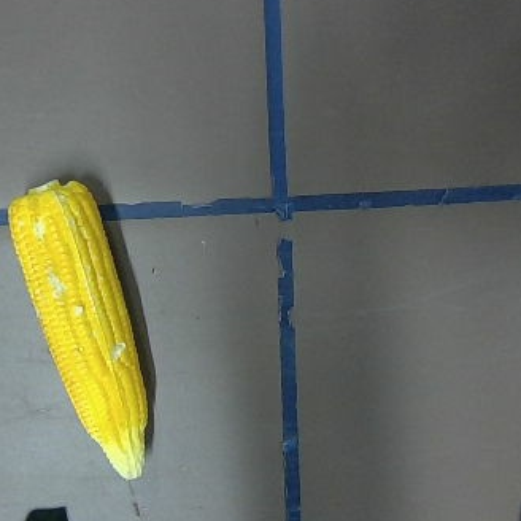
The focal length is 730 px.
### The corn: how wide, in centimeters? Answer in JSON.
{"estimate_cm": 4.8}

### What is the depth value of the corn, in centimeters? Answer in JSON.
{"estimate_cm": 40.8}

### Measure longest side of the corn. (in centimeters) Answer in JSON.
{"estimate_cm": 19.0}

